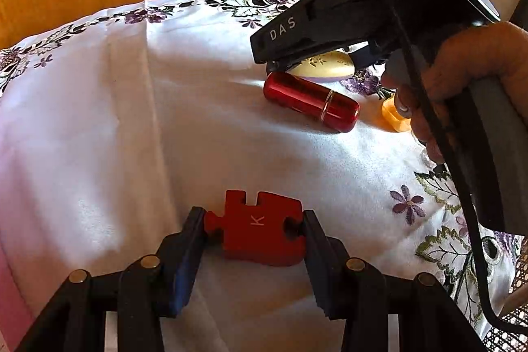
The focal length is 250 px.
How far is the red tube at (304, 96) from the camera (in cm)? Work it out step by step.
True size: about 7.3 cm
Edge pixels: (266, 79), (356, 120)
Size in the image = sqrt((356 - 266)^2 + (120 - 79)^2) = 99 px
Depth = focal length * true size / size in the image = 250 * 7.3 / 99 = 18.4 cm
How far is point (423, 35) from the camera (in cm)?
8.6
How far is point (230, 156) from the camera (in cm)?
15.3
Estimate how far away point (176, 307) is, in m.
0.062
